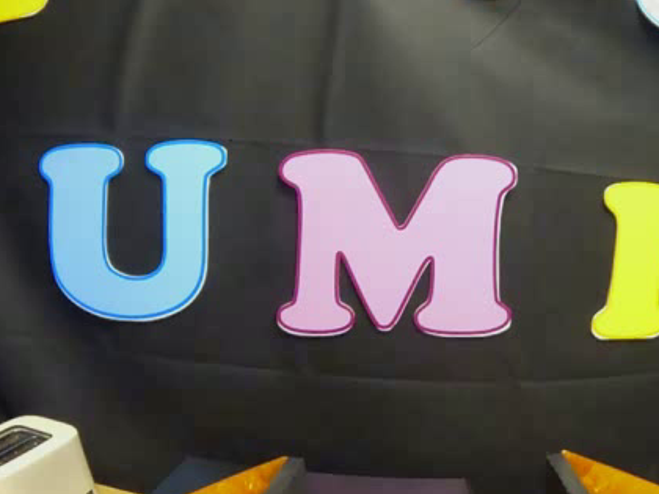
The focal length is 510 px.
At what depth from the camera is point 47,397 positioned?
0.800 metres

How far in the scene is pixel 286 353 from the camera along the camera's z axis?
77.6 cm

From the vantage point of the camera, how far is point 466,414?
0.761 m

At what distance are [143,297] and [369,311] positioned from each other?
362 millimetres

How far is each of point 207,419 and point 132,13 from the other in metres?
0.799

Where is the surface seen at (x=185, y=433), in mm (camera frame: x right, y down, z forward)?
(-254, 351, 789)

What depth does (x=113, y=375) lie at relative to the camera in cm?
79.3

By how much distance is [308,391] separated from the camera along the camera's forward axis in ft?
2.545

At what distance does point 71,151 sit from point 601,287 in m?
0.925

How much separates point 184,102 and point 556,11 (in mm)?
650

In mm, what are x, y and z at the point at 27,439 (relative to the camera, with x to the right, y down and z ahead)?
(-471, 319, 621)

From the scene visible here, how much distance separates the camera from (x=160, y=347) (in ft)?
2.584

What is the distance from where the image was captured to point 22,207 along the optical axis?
79.6 centimetres

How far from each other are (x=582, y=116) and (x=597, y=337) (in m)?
0.426

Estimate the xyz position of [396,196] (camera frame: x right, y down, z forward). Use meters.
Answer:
(0.099, -0.087, 0.764)

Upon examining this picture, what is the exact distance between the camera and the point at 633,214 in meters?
0.743

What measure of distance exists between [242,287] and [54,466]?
1.430 feet

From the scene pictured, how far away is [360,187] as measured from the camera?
30.06 inches
